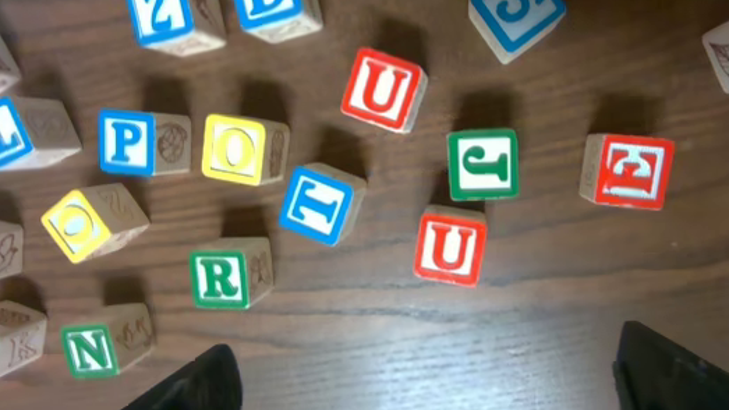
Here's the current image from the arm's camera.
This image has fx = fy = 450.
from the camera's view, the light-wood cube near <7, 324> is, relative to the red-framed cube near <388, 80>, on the left.
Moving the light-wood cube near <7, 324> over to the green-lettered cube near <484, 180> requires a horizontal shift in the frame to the right.
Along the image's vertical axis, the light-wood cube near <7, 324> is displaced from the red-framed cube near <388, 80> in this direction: down.
